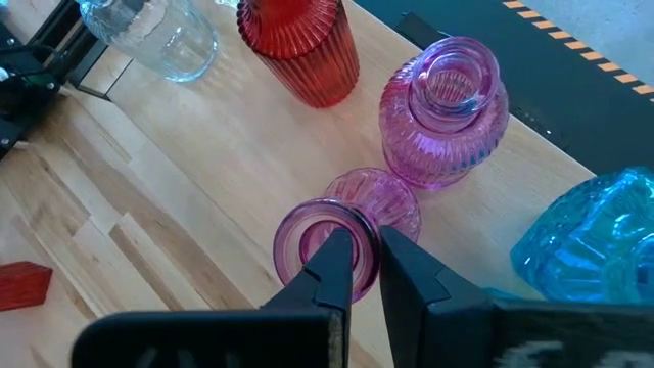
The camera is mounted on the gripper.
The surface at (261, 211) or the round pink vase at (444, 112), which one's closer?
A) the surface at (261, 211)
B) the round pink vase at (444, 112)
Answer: B) the round pink vase at (444, 112)
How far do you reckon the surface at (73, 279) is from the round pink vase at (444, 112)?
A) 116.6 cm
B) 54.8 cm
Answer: B) 54.8 cm
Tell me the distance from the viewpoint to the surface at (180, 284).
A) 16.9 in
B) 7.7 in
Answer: A) 16.9 in
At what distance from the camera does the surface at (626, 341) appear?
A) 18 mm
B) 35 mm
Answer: B) 35 mm
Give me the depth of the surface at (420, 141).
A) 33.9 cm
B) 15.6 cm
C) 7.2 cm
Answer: B) 15.6 cm
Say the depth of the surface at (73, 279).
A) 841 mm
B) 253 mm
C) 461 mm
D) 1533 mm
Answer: C) 461 mm
